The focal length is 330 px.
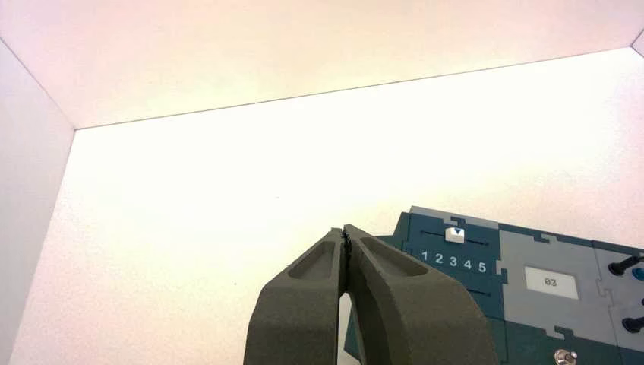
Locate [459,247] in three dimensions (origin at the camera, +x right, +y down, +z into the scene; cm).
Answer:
(15.3, 7.0, 36.1)

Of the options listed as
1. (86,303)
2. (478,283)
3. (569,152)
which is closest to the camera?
(478,283)

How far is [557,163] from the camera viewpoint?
53.5 cm

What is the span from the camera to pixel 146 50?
514 millimetres

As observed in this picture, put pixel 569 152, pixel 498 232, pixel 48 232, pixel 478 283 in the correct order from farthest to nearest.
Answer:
pixel 569 152
pixel 48 232
pixel 498 232
pixel 478 283

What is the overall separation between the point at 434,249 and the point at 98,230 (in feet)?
1.538

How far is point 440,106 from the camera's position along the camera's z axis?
0.615 metres

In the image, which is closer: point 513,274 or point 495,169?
point 513,274

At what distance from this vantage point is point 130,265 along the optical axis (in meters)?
0.450

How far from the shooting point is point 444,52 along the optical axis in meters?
0.622

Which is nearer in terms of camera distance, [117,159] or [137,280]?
[137,280]

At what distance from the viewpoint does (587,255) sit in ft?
1.161

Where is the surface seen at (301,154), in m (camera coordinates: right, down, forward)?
(-0.032, -0.049, 0.554)

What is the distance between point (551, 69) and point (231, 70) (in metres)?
0.641

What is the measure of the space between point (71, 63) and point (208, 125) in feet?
0.727

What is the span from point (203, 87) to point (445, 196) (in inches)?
17.71

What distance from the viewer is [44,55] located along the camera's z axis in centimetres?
49.2

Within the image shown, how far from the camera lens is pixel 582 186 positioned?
0.509 metres

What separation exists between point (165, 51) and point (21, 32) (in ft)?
0.614

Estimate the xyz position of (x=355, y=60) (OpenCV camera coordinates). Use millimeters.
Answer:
(62, -225, 600)

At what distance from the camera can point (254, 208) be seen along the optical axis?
49.7cm

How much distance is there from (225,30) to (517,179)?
516 mm

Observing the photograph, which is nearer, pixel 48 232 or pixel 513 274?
pixel 513 274
